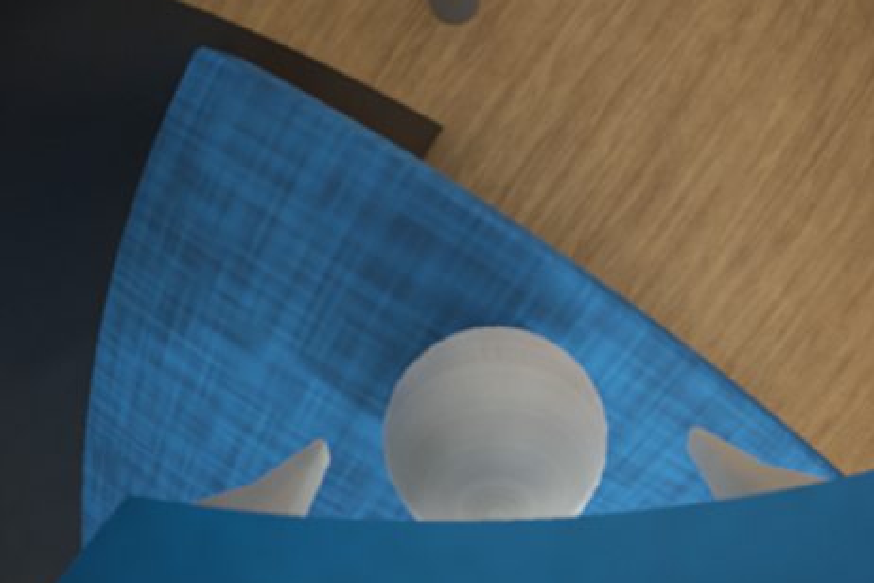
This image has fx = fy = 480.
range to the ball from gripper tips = 1.0 in
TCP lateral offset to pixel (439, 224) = 0.7 in left
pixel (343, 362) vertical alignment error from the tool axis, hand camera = 0.3 in up
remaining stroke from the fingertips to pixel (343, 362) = 1.3 in
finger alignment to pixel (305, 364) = 2.5 in left and 0.3 in up
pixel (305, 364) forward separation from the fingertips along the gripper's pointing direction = 1.3 in
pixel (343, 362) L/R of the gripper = left
